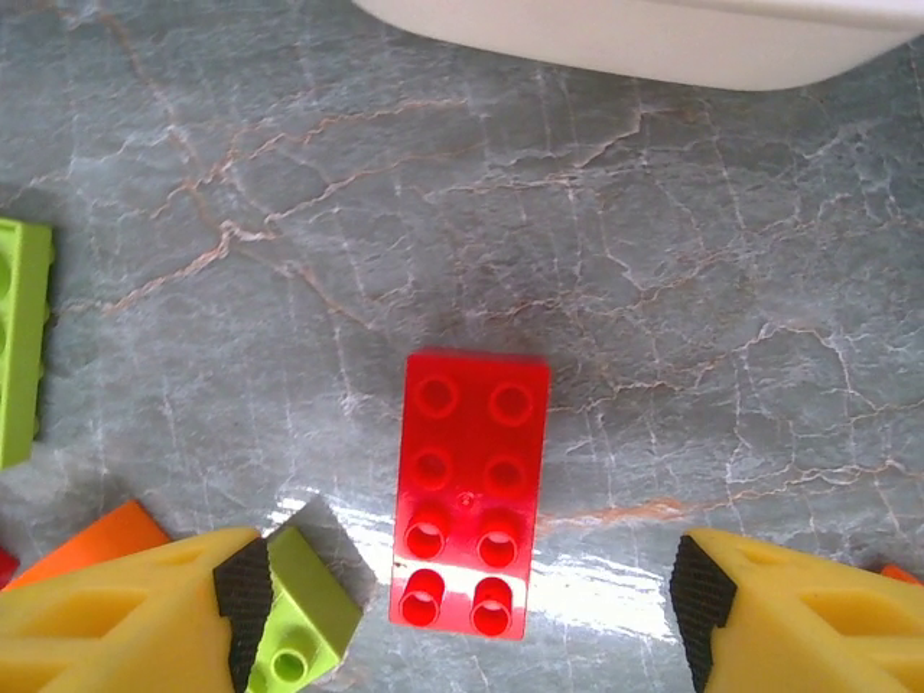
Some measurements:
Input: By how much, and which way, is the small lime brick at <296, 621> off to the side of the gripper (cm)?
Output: Left by 4.1 cm.
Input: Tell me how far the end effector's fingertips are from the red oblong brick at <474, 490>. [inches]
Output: 1.3 in.
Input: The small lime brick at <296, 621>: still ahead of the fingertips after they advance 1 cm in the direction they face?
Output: Yep.
